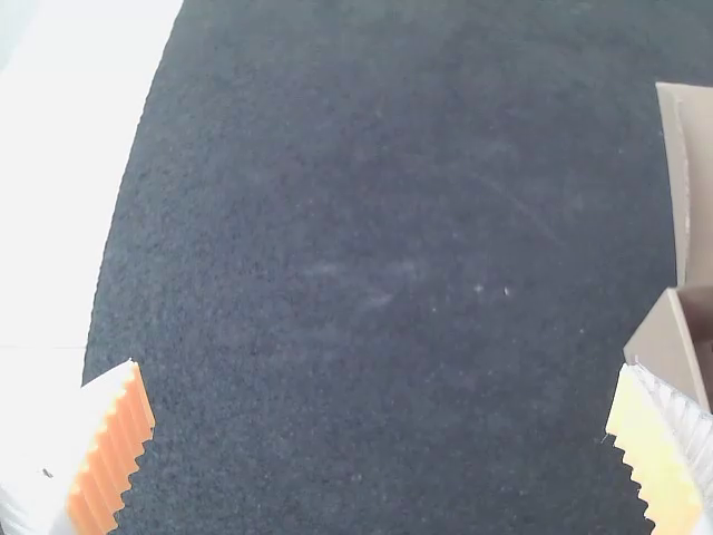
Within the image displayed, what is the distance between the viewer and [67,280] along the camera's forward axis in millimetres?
446

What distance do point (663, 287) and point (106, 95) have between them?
563mm

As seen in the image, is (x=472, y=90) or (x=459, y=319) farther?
(x=472, y=90)

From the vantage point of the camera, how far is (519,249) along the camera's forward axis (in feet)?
1.475

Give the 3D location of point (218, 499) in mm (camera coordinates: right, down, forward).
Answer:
(-105, 140, 354)

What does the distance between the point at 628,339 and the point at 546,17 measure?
0.393 metres

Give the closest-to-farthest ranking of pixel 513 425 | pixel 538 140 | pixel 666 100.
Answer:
pixel 666 100
pixel 513 425
pixel 538 140

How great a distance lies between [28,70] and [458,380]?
640mm

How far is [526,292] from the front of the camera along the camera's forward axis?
0.431m

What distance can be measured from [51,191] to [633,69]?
0.601 m

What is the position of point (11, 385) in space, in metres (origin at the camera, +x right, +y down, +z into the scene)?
(-0.300, 0.086, 0.399)

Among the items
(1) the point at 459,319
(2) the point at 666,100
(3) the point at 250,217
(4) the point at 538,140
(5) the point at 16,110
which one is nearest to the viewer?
(2) the point at 666,100

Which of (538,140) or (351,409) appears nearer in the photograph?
(351,409)

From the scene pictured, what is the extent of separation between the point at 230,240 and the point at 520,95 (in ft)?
0.966

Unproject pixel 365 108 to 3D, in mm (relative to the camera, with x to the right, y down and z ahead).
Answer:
(-16, -150, 527)

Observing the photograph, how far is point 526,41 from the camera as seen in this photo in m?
0.585

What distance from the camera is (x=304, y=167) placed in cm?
49.1

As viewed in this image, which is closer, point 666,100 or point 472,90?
point 666,100

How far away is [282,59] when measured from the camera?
0.567m

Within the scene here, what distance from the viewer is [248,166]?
0.493 meters

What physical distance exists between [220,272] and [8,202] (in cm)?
26.8

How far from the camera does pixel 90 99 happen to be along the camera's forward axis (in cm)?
56.3

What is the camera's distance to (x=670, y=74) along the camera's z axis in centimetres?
57.0
